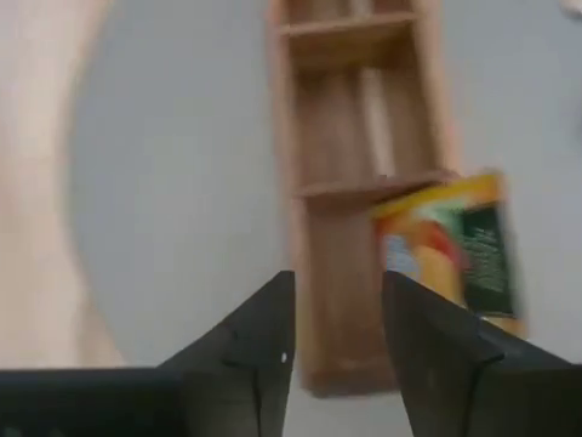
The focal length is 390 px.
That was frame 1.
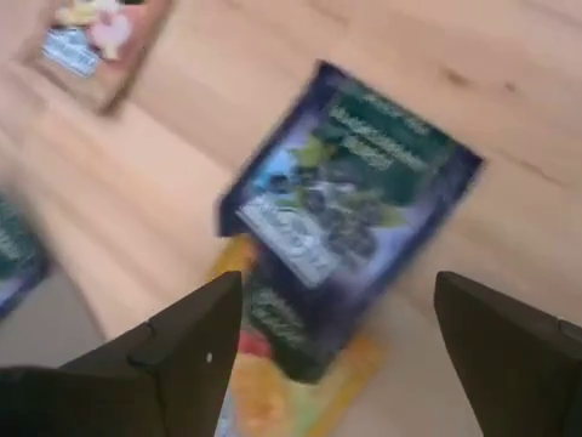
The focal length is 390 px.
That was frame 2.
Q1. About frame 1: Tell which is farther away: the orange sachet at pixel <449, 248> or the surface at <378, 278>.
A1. the surface at <378, 278>

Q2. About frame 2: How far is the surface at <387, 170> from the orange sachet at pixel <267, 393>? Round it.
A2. approx. 8 cm

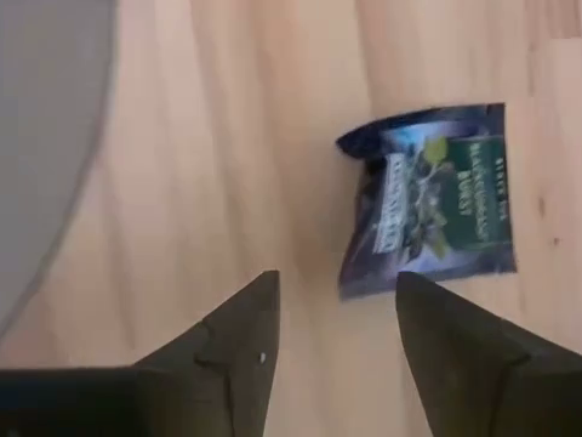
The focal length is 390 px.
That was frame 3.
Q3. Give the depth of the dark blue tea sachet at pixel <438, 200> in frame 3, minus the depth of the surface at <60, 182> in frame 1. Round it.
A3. -9 cm

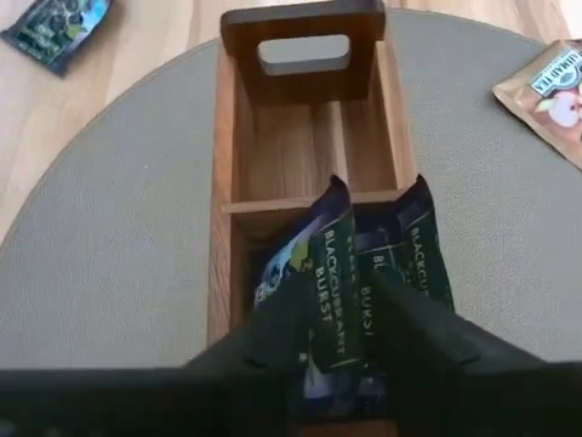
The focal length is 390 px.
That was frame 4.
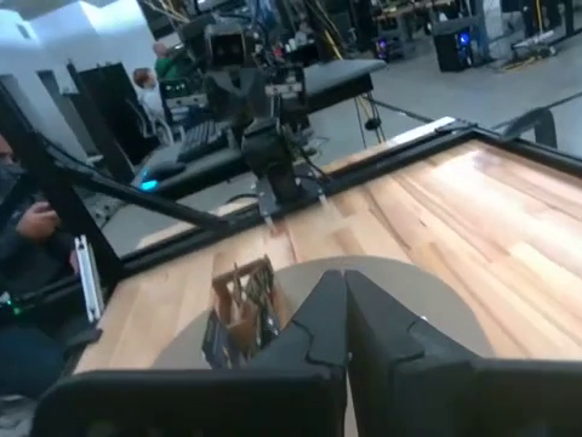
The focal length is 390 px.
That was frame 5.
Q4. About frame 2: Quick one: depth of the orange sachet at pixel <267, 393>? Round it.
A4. approx. 13 cm

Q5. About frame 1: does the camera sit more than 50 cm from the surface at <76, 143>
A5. no

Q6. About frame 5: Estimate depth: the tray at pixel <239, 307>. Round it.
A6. approx. 44 cm

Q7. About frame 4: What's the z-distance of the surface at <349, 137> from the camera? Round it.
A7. approx. 20 cm

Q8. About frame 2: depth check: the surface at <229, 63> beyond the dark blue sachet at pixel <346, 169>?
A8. yes

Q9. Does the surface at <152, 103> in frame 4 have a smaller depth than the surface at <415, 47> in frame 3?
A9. no

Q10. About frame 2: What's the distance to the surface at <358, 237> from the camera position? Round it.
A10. approx. 12 cm

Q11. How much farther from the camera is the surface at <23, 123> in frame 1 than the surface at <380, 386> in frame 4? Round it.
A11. 13 cm

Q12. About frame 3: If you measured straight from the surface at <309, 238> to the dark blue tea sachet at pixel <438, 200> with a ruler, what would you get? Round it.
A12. approx. 5 cm

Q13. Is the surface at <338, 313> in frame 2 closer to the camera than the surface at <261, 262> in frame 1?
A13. yes

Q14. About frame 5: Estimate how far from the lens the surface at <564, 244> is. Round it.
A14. approx. 40 cm

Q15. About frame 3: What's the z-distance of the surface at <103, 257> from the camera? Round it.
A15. approx. 13 cm

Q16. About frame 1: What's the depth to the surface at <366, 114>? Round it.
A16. approx. 21 cm

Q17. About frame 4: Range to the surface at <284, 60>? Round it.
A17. approx. 23 cm

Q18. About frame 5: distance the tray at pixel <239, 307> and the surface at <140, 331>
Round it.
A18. approx. 22 cm

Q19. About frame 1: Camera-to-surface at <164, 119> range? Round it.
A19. approx. 24 cm

